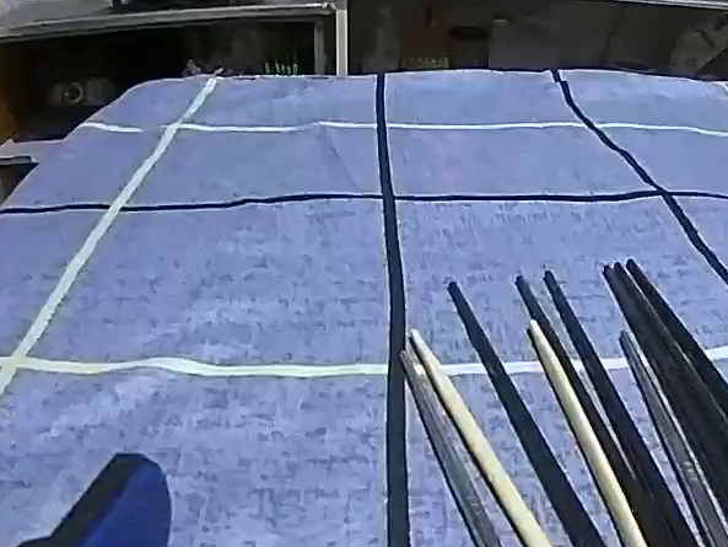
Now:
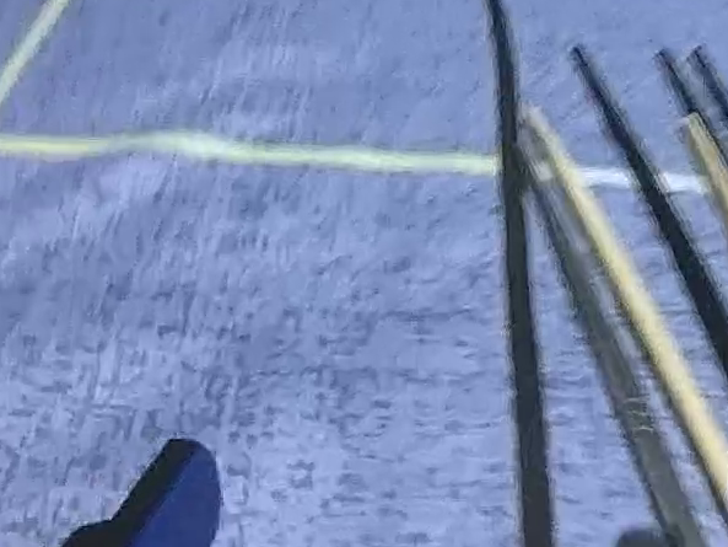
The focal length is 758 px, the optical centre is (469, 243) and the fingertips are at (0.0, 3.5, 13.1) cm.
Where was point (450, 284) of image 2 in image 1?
[350, 441]
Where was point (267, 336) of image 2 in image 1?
[228, 475]
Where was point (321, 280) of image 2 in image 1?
[264, 444]
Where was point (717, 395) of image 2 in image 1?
[535, 495]
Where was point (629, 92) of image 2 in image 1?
[490, 311]
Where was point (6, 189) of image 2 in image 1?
[48, 393]
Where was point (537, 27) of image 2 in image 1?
[424, 274]
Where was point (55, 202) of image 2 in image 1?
[84, 400]
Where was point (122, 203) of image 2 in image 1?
[130, 401]
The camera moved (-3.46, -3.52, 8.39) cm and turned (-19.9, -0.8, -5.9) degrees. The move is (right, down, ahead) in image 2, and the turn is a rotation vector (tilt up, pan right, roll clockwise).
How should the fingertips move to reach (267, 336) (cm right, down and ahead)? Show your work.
Same point in image 1: (228, 475)
Lens distortion: too large to triangulate
Depth ~ 15.6 cm
Right of the camera ~ -4.3 cm
Down from the camera ~ 2.0 cm
From the fingertips = (right, down, depth) - fingertips = (-4.3, 2.0, 15.6) - (0.0, 3.5, 13.1) = (-4.3, -1.5, 2.5) cm
Is that point where the fingertips would close? no
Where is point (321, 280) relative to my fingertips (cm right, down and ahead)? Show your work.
Same point in image 1: (264, 444)
Lens distortion: too large to triangulate
Depth ~ 16.8 cm
Right of the camera = (x - centre x) * depth / focal length = (321 - 469) * 16.8 / 758 = -3.3 cm
Down from the camera = (y - centre y) * depth / focal length = (280 - 243) * 16.8 / 758 = 0.8 cm
From the fingertips = (right, down, depth) - fingertips = (-3.3, 0.8, 16.8) - (0.0, 3.5, 13.1) = (-3.3, -2.7, 3.7) cm
Is that point where the fingertips would close? no
